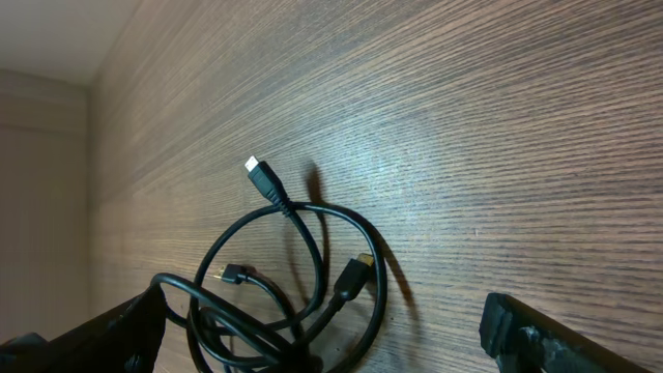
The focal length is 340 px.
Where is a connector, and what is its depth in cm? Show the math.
Pixel: (353, 279)
Opposite edges: (341, 297), (368, 255)
Span in the image = sqrt((368 - 341)^2 + (297 - 255)^2) = 50 px
Real span ≈ 2.8 cm
Distance from the camera = focal length * real span / span in the image = 340 * 2.8 / 50 = 19.0 cm
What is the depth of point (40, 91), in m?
0.68
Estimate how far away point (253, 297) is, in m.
0.27
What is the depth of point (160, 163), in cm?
42.0
